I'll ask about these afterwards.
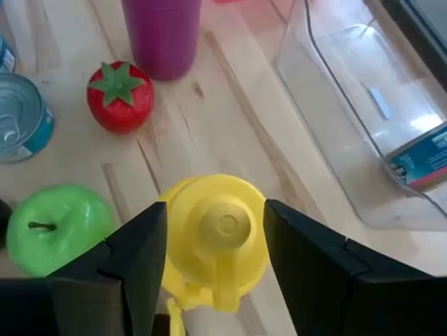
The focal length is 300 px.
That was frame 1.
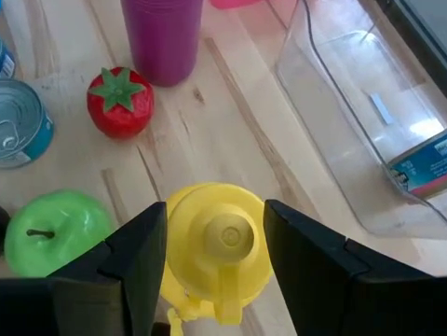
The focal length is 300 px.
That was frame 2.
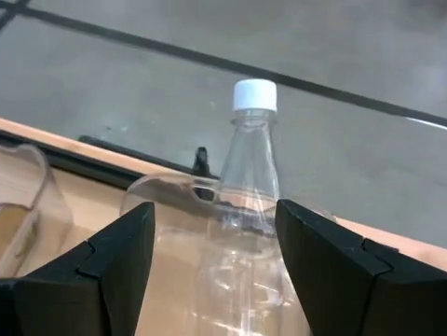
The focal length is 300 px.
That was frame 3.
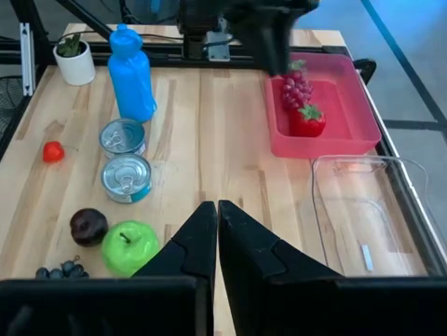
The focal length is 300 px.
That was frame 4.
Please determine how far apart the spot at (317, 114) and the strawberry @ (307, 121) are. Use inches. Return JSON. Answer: {"value_in": 1.0}
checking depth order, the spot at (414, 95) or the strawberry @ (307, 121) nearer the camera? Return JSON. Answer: {"value": "strawberry @ (307, 121)"}
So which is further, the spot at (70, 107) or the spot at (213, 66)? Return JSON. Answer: {"value": "spot at (213, 66)"}
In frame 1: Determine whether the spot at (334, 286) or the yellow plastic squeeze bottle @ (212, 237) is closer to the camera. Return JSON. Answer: {"value": "spot at (334, 286)"}
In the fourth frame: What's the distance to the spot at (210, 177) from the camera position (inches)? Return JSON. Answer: {"value_in": 21.7}
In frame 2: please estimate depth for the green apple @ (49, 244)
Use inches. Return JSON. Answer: {"value_in": 8.1}
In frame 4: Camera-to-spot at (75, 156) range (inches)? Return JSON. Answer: {"value_in": 21.6}
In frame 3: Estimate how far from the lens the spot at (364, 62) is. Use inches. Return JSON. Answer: {"value_in": 71.3}
